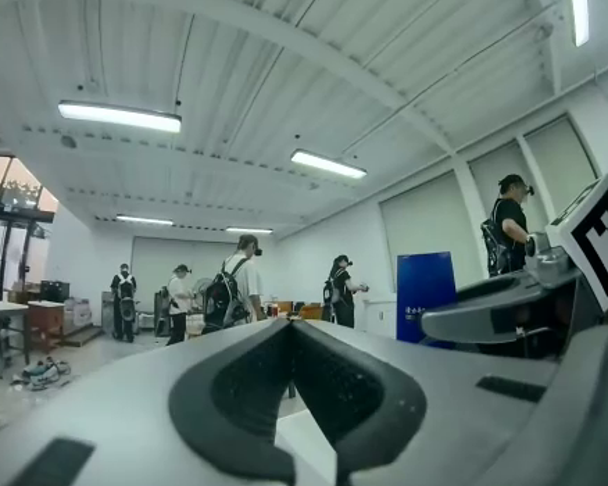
Is the separation between point [437, 110] and the camera under 0.9 m? Yes or no? -> No
At what distance from the camera does the blue panel appear? A rough figure will do. -> 0.2 m
which of point [233, 188] and point [236, 215] does the camera see from farther away -> Point [236, 215]
